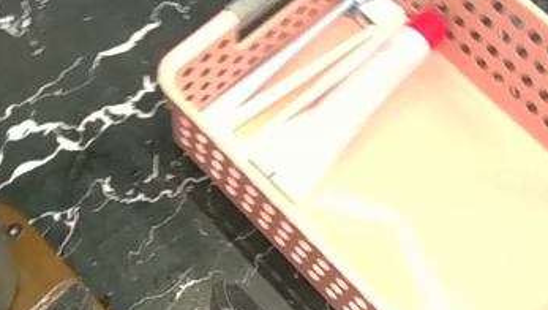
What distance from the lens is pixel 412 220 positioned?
0.47 metres

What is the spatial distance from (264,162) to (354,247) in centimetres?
8.1

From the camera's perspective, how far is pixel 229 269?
443 mm

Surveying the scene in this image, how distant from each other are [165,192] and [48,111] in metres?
0.10

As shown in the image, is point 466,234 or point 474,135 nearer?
point 466,234

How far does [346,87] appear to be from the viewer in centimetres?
48.1

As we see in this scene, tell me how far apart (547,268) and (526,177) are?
0.06 metres

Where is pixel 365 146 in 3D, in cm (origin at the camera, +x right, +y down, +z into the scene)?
(6.0, -0.5, 48.8)

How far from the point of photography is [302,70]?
1.627ft

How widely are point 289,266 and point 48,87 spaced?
210mm

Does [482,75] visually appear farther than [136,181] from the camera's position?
Yes

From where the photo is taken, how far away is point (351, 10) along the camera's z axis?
1.705 ft

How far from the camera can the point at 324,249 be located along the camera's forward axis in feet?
1.21

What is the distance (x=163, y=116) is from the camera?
0.48 metres

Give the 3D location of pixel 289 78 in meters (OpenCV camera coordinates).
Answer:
(0.009, -0.053, 0.492)

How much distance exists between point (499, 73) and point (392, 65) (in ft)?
0.24

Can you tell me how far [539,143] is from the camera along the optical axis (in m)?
0.51

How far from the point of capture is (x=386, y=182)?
48.0 cm

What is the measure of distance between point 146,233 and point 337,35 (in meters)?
0.20

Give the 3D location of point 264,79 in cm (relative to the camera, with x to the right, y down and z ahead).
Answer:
(-0.9, -5.1, 48.5)
